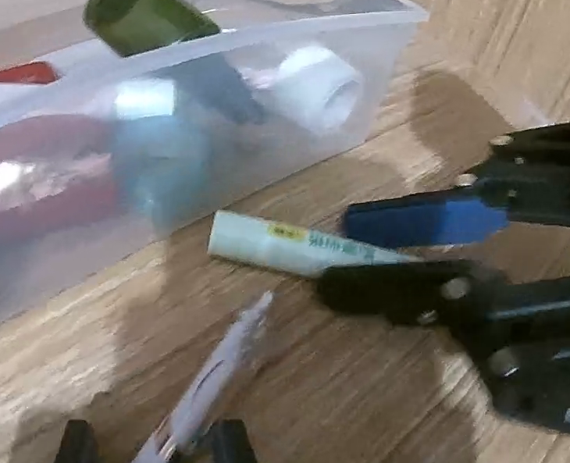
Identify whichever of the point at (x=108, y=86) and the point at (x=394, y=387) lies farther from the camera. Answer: The point at (x=394, y=387)
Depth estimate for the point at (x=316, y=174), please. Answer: Approximately 20.7 cm
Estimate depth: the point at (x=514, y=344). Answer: Approximately 10.6 cm
